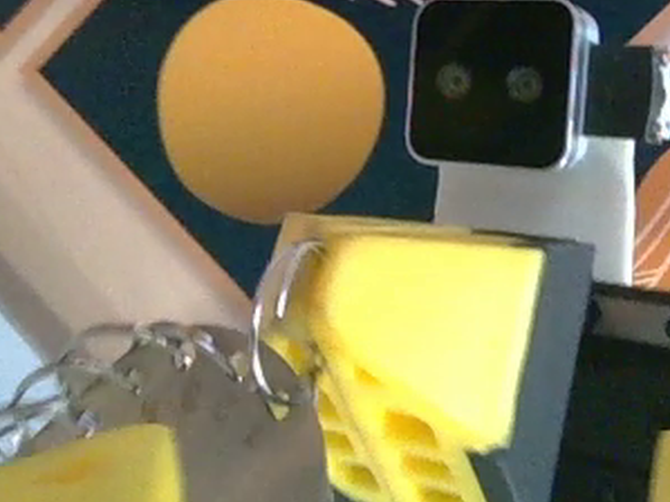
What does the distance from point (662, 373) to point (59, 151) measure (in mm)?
614

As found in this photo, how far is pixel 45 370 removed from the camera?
0.63 metres

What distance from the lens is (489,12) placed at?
210 millimetres

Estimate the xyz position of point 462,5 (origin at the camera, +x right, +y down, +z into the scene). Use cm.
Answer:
(3.2, -6.1, 21.3)

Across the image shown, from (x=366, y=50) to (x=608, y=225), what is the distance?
0.47m

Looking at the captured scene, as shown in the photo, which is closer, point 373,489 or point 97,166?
point 373,489

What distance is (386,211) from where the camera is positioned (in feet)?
2.21

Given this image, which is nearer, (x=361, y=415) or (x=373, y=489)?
(x=361, y=415)

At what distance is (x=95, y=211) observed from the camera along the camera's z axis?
0.72 meters

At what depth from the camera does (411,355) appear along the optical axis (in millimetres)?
133

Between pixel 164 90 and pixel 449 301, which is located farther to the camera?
pixel 164 90

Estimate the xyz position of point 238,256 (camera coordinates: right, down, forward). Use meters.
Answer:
(-0.074, 0.003, 0.704)

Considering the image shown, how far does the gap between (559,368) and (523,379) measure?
18 millimetres

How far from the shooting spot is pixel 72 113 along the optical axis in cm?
71.3

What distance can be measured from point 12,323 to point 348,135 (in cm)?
27.7

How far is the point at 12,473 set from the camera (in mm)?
84

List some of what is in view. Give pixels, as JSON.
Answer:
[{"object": "keyring", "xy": [278, 330]}]

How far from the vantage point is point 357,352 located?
13.1 cm
